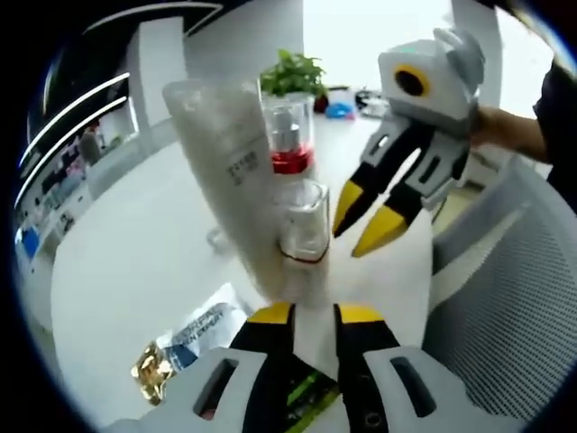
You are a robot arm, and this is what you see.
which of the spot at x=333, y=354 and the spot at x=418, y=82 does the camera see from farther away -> the spot at x=333, y=354
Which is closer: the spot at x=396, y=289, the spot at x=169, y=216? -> the spot at x=396, y=289
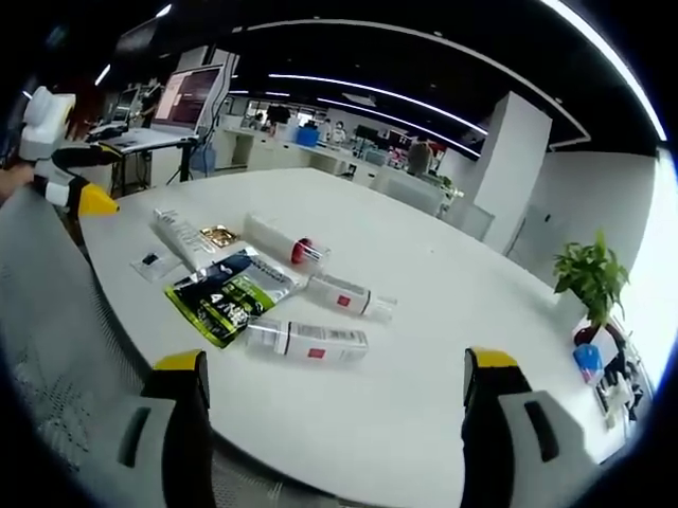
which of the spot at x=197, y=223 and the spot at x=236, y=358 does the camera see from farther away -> the spot at x=197, y=223
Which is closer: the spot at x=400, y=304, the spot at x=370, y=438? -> the spot at x=370, y=438
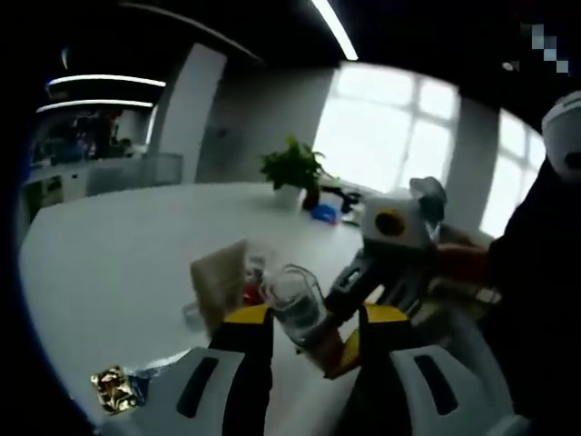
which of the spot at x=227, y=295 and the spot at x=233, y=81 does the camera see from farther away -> the spot at x=233, y=81
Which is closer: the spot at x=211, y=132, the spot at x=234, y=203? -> the spot at x=234, y=203
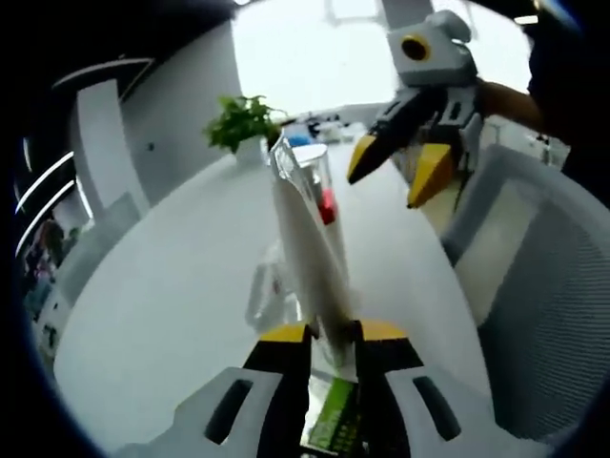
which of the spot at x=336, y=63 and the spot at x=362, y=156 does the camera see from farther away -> the spot at x=336, y=63
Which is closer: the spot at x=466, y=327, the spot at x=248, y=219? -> the spot at x=466, y=327
